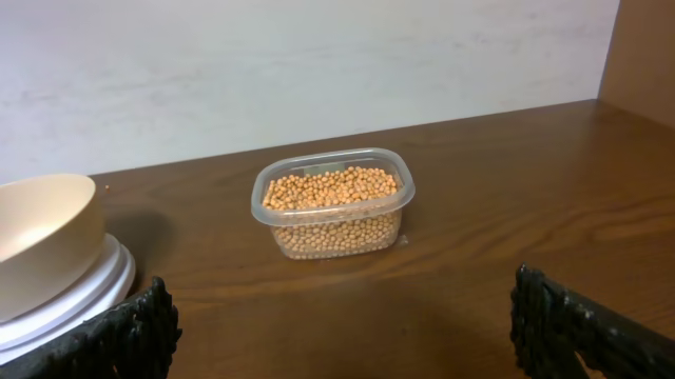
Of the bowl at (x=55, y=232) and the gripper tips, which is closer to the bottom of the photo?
the gripper tips
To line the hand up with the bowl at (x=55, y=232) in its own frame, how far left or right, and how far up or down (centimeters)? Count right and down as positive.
(-22.0, 7.1)
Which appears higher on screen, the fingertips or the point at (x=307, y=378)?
the fingertips
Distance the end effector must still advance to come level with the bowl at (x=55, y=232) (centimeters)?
15.4
